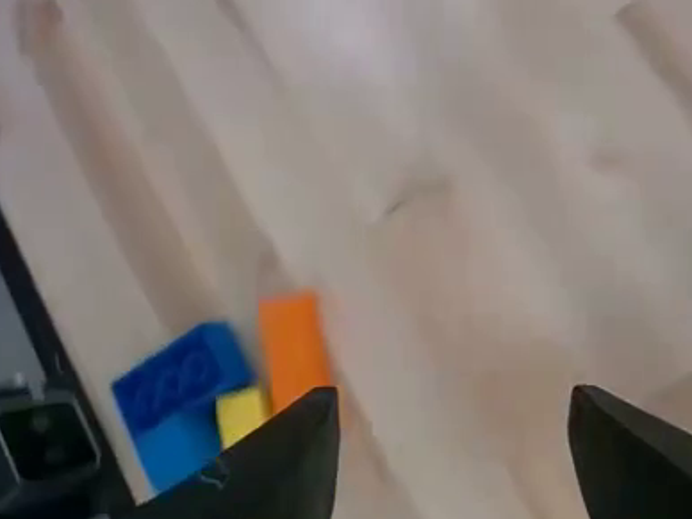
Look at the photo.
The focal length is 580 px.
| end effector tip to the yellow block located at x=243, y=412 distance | 7.2 inches. |
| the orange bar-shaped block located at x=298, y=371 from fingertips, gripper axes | Left by 2.5 inches, down by 2.3 inches and forward by 5.5 inches. |
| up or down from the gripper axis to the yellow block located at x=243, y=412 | Down. |
